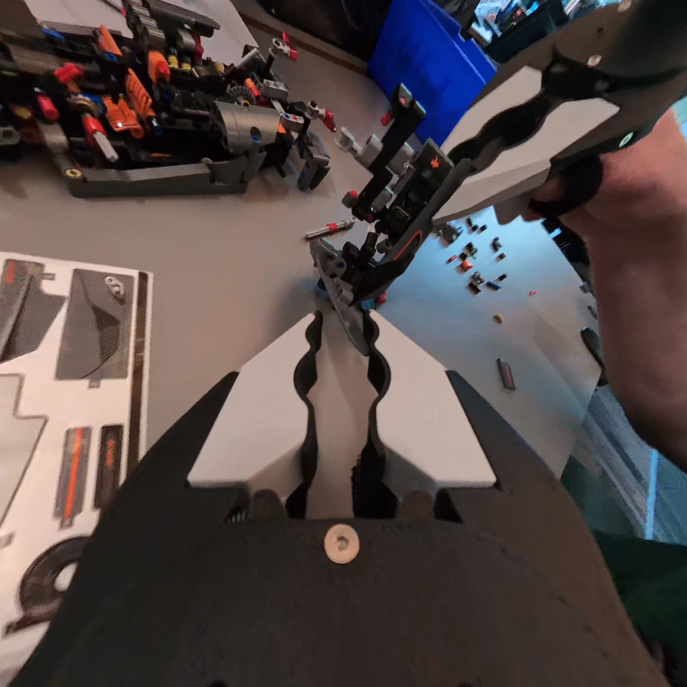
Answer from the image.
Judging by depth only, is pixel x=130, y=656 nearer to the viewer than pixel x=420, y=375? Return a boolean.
true
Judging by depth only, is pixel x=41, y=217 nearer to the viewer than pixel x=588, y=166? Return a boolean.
true
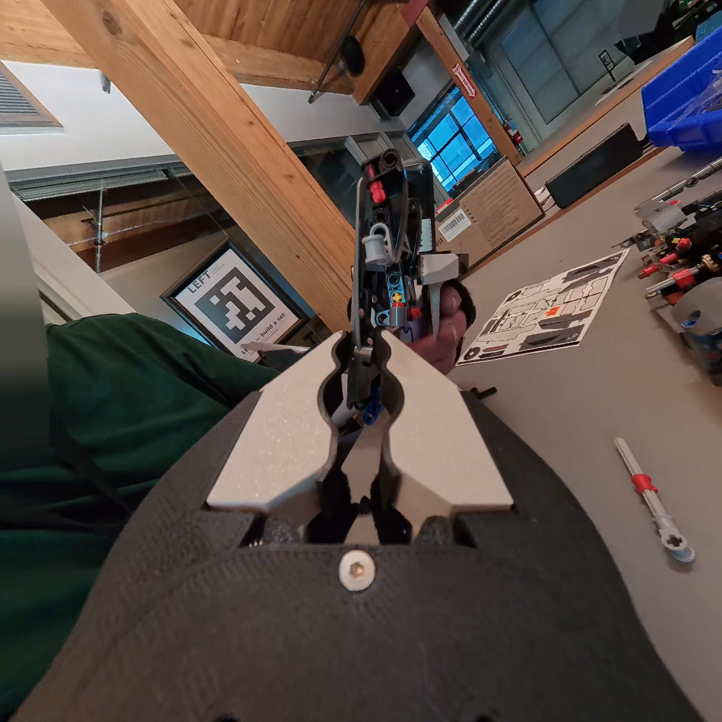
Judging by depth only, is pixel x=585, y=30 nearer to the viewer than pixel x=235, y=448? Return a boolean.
false
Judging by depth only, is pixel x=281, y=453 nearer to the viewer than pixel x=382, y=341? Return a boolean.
true
